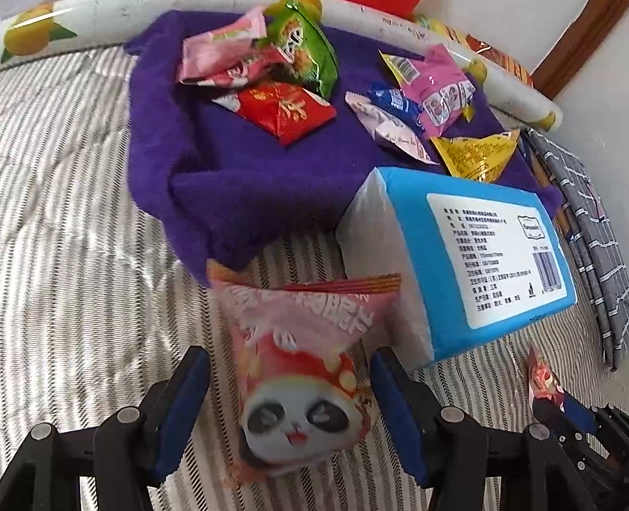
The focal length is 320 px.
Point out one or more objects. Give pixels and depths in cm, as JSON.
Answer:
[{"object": "blue tissue pack", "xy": [467, 253], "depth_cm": 13.0}, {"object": "red packet", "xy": [284, 111], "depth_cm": 18.1}, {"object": "green packet", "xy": [304, 49], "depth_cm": 19.3}, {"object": "yellow triangle packet", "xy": [477, 155], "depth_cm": 22.7}, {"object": "purple towel", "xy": [214, 160], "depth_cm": 17.1}, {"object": "panda snack bag", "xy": [296, 377], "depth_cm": 9.4}]

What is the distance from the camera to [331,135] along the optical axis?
0.215 metres

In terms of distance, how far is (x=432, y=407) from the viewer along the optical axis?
77 millimetres

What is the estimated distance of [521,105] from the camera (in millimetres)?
393

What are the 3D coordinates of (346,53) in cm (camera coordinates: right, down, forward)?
(3.5, -19.8, 26.7)

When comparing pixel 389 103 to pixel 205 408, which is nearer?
pixel 205 408

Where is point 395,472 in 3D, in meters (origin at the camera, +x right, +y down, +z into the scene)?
(0.044, 0.110, 0.132)

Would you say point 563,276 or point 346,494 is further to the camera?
point 563,276

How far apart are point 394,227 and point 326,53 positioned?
157 millimetres

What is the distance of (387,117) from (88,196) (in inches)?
8.18

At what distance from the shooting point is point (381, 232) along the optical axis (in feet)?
0.451

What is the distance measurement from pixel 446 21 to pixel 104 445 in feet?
2.122

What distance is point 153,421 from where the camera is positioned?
6.6cm

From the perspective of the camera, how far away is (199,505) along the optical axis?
9.8 centimetres

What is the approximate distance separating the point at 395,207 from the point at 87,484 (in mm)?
182

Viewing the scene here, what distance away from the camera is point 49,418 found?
90 millimetres

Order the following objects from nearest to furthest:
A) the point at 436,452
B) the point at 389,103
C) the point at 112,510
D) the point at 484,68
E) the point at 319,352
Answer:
1. the point at 112,510
2. the point at 436,452
3. the point at 319,352
4. the point at 389,103
5. the point at 484,68

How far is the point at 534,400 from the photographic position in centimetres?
17.9
